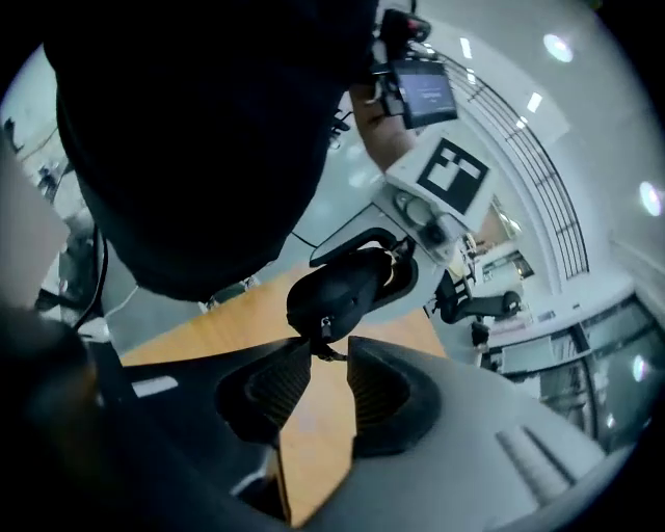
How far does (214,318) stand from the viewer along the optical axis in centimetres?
28.7

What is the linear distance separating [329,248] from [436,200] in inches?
4.33

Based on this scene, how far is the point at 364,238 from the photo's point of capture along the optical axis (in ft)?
0.522

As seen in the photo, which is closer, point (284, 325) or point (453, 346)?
point (284, 325)

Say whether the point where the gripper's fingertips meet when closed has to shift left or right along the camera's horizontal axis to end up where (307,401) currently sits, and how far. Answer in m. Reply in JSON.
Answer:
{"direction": "left", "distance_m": 0.048}

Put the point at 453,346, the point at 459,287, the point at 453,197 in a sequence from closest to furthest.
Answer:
the point at 453,197
the point at 459,287
the point at 453,346

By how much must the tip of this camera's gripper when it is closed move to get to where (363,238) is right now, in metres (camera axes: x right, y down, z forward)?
(0.042, -0.077, 0.053)

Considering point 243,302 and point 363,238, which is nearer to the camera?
point 363,238

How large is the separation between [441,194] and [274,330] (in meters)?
0.394

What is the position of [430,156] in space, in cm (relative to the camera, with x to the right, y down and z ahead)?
(8.6, -8.9, 10.5)

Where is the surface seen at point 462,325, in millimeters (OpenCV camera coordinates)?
(2800, 1349, 2586)

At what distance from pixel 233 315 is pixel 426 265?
1.220 feet

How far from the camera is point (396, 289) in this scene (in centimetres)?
14.8

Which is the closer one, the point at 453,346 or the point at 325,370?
the point at 325,370

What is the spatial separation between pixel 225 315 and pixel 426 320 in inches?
33.38

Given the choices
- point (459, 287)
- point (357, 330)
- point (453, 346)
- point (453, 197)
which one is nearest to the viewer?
point (453, 197)

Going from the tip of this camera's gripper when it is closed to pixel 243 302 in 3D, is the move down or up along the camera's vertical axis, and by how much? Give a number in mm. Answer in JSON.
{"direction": "down", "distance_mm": 43}

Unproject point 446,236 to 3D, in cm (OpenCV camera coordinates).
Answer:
(9.9, -2.1, 11.4)

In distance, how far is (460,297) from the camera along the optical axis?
50.12 inches

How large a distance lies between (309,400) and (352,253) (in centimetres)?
39.6

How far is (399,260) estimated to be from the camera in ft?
0.509

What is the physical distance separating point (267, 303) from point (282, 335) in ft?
0.274

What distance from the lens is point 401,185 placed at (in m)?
0.122

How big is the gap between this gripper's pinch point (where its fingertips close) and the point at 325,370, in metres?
0.351

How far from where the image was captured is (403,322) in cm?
60.0

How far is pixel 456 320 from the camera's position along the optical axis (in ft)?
4.074

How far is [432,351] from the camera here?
65.1 centimetres
